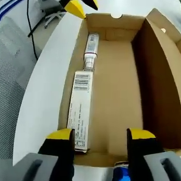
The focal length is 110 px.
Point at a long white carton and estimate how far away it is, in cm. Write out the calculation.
Position in the image: (80, 110)
Edge pixels: (68, 110), (90, 112)
Size in the image = √((90 - 68)² + (112 - 110)²) = 22 px
True size ≈ 3.0 cm
Depth = focal length · true size / size in the image = 110 · 3.0 / 22 = 15.0 cm
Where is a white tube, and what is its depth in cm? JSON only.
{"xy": [91, 49], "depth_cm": 24.2}
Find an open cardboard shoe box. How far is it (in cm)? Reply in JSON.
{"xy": [115, 83], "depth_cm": 23.0}
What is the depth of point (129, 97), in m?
0.215
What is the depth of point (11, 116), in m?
0.205
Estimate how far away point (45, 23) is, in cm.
177.0
